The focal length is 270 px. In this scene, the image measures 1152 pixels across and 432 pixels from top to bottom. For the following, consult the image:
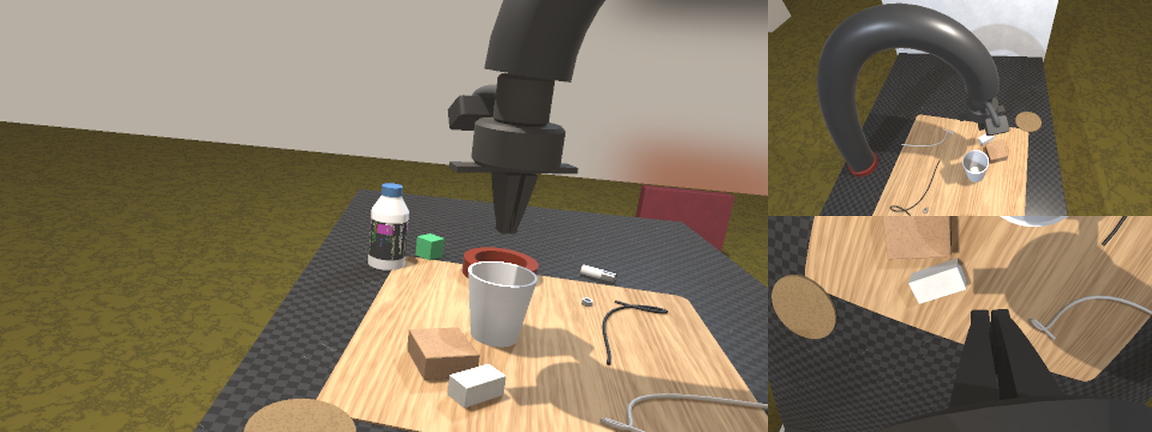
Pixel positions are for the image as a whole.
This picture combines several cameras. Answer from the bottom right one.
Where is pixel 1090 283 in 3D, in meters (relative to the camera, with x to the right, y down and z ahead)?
(0.143, -0.042, 0.268)

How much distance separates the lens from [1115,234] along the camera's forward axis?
0.763 ft

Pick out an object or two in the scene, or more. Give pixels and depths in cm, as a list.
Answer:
- coaster (804, 306): 28.2 cm
- block (938, 281): 24.3 cm
- box (917, 221): 20.5 cm

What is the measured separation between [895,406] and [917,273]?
0.793 ft

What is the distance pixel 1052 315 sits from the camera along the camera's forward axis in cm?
29.5

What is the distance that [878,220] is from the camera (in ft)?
0.745

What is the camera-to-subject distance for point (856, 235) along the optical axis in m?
0.236

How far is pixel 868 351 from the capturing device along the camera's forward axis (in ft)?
1.087

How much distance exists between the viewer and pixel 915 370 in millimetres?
352

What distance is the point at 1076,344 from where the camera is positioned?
0.323 metres

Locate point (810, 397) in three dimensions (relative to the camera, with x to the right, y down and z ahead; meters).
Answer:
(-0.257, 0.133, 0.406)

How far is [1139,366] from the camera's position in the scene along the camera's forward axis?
364 mm
